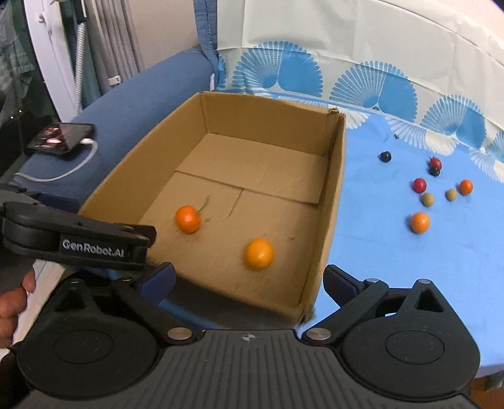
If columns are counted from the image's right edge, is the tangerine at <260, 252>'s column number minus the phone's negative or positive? negative
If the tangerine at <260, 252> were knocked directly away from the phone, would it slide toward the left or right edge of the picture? right
